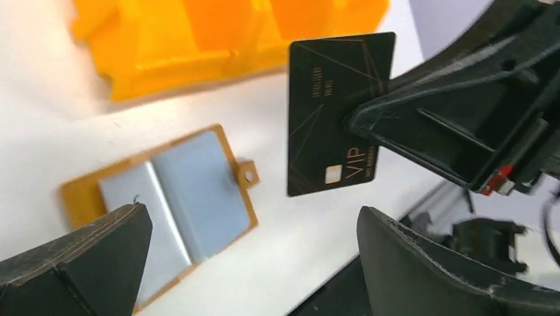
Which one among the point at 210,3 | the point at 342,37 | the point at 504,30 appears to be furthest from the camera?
the point at 210,3

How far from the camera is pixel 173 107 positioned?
13.11 inches

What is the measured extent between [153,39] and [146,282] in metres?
0.192

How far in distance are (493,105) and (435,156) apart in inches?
1.50

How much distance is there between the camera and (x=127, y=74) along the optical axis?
0.842ft

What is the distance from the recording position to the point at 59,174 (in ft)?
0.847

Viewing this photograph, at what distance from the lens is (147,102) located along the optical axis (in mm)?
316

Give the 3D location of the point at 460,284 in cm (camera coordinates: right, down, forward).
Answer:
(3.4, 2.4, 7.6)

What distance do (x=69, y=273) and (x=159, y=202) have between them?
21.9cm

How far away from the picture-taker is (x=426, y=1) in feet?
2.481

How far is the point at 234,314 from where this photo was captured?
348 mm

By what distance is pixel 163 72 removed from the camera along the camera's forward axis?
281 mm

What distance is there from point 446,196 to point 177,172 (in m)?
0.570

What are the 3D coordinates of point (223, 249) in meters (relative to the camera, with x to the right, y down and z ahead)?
(-0.049, 0.080, 0.345)

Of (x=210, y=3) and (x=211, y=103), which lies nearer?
(x=210, y=3)

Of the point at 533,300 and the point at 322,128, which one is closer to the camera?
the point at 533,300

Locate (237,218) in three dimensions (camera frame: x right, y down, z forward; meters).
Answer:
(-0.039, 0.055, 0.360)

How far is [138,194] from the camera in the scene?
28.8 cm

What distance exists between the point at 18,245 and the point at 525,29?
31.2 centimetres

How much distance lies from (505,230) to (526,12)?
0.339 meters

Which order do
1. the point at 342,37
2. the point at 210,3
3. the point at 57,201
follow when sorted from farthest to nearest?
the point at 210,3, the point at 57,201, the point at 342,37

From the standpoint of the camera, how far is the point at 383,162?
1.940ft
